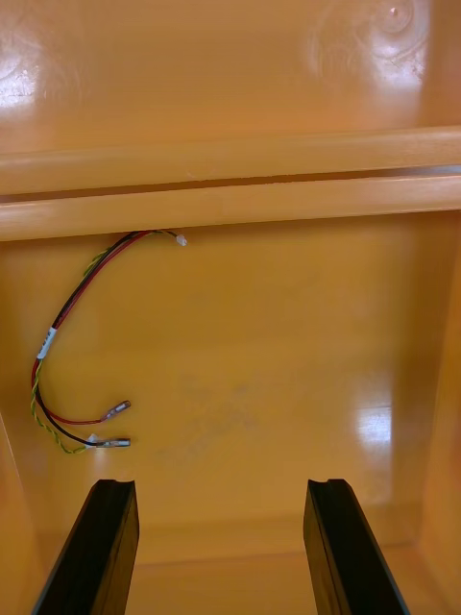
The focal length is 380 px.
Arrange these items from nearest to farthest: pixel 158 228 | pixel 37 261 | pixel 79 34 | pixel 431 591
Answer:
pixel 158 228 → pixel 79 34 → pixel 37 261 → pixel 431 591

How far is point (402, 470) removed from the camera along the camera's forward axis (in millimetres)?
286

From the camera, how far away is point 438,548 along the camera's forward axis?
0.29 metres

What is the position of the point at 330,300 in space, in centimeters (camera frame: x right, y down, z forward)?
(6.8, -0.4, 23.9)

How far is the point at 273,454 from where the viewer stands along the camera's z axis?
0.897ft

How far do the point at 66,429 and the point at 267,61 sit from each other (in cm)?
25.5

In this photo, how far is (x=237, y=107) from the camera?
0.20m

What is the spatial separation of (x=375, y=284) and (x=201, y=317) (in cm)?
11.1

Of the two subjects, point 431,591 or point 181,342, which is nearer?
point 181,342

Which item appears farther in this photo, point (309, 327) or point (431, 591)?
point (431, 591)

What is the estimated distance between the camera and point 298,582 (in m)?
0.29

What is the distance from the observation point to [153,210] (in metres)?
0.15

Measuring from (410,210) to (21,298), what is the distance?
0.21 meters

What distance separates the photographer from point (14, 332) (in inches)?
9.23

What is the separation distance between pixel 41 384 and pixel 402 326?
0.24 m

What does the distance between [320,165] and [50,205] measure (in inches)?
4.33

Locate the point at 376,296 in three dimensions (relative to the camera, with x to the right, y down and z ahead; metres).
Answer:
(0.098, -0.007, 0.241)

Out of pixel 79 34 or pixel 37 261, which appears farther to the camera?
pixel 37 261

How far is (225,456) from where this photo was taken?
272mm

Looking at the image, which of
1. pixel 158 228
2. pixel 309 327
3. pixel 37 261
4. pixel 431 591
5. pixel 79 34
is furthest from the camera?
pixel 431 591

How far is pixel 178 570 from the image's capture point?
0.984 ft

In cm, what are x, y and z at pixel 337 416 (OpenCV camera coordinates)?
(8.1, 7.7, 26.7)

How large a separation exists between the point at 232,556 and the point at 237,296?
0.22m
